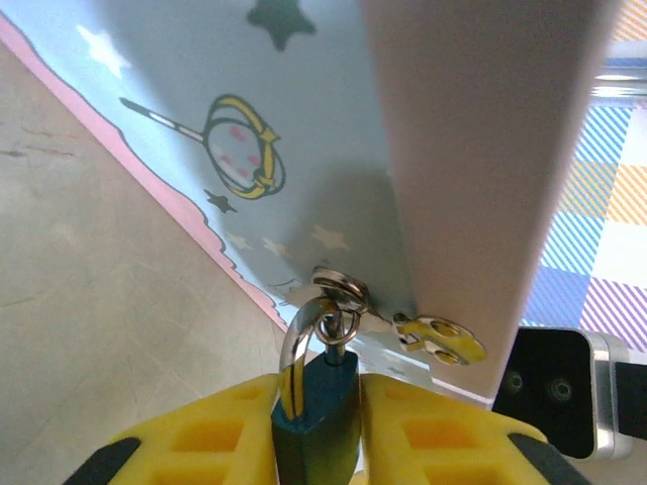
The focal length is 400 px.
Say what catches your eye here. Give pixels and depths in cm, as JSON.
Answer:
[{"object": "blue padlock", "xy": [326, 388], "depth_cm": 7.8}, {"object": "pale blue box", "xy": [304, 121], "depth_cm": 4.7}]

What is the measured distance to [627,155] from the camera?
0.590m

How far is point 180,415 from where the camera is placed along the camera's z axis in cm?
7.0

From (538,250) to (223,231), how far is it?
0.207 feet

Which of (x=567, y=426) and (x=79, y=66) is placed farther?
(x=567, y=426)

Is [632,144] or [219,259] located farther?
[632,144]

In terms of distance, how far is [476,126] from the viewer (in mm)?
37

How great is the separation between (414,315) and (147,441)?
50 millimetres

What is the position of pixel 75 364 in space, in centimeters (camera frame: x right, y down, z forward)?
(-4.9, 2.5, 8.0)

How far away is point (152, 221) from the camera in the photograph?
0.291ft

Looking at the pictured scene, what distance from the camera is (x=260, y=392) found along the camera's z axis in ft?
0.260

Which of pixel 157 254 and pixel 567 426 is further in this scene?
pixel 567 426

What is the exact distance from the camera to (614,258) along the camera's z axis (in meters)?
0.575

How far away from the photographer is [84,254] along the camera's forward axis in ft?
0.251

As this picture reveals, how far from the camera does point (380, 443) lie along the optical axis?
6.2 cm

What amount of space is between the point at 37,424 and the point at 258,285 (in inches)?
2.25

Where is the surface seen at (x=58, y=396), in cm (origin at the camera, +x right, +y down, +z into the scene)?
(-5.2, 3.1, 7.8)
